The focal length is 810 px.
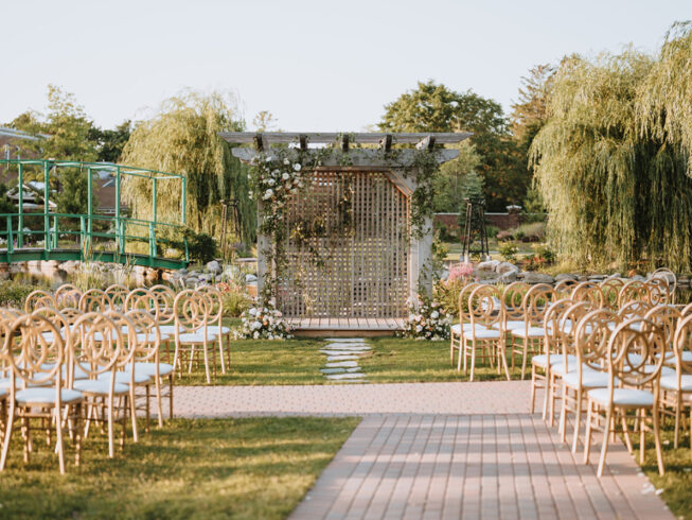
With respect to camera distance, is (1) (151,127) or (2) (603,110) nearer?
(2) (603,110)

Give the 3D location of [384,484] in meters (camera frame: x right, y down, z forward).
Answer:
(0.24, 1.43, 5.17)

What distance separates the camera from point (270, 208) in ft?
44.5

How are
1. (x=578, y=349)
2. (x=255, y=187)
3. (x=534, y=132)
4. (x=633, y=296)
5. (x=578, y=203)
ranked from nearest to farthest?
(x=578, y=349), (x=633, y=296), (x=255, y=187), (x=578, y=203), (x=534, y=132)

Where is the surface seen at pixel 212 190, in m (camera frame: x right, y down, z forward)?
(-4.17, -2.17, 25.13)

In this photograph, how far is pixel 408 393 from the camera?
8.57 metres

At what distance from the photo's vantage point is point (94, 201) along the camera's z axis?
98.2 feet

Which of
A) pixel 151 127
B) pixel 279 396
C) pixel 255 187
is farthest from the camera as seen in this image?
pixel 151 127

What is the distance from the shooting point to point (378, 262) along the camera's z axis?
14510mm

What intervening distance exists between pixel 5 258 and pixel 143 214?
577cm

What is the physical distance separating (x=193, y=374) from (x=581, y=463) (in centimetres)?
546

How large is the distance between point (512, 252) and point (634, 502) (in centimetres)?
2217

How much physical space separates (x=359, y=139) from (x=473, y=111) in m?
39.6

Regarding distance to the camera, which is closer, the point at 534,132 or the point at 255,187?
the point at 255,187

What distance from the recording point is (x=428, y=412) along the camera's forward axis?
7.56 meters

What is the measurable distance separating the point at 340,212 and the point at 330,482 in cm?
945

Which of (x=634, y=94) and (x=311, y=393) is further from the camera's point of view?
(x=634, y=94)

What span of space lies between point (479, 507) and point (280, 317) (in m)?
8.99

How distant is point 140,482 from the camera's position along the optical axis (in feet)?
17.1

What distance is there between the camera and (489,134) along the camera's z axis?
50.4 metres

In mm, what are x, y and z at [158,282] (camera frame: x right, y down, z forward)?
(-5345, 649, 22854)

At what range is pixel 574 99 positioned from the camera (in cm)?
1886

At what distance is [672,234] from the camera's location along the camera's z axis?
18.0 metres
